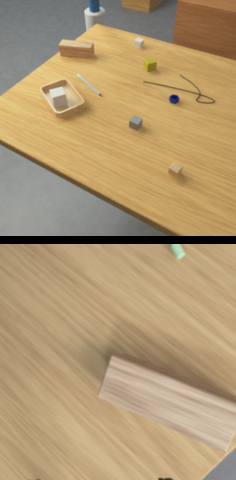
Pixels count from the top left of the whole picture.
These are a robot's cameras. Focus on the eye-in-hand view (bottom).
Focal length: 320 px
**Question:** For this image, determine the depth of the block at [172, 400]. In metres, please.
**Answer:** 0.260 m.

**Question:** For this image, determine the depth of the surface at [111, 330]. In metres, please.
**Answer:** 0.320 m.

**Question:** For this image, determine the depth of the surface at [196, 454]. In metres, please.
**Answer:** 0.302 m.

